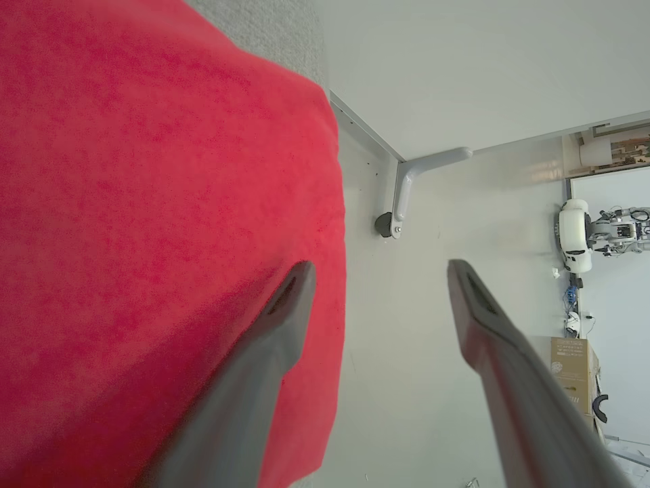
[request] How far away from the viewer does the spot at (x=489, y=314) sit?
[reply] 7.9 cm from the camera.
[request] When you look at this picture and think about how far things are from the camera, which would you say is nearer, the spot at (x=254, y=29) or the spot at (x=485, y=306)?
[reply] Should be the spot at (x=485, y=306).
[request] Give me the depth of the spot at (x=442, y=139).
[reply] Roughly 73.4 cm.
